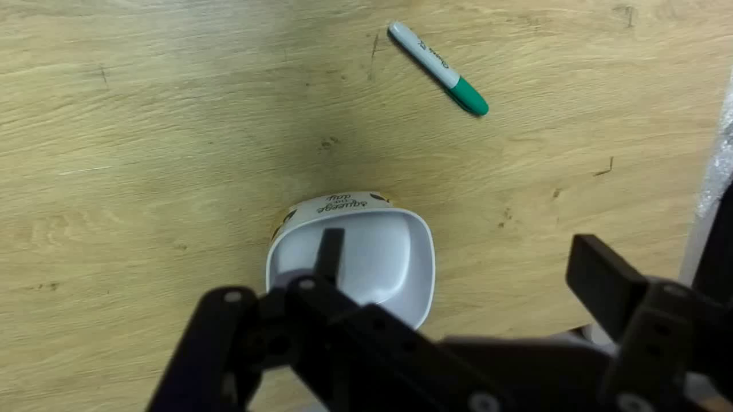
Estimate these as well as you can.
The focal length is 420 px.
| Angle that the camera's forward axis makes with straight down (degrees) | 28° |
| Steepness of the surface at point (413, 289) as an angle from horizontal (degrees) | 76° |
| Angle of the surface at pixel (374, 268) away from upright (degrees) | 88° |
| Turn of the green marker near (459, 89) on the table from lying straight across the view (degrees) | 39° |
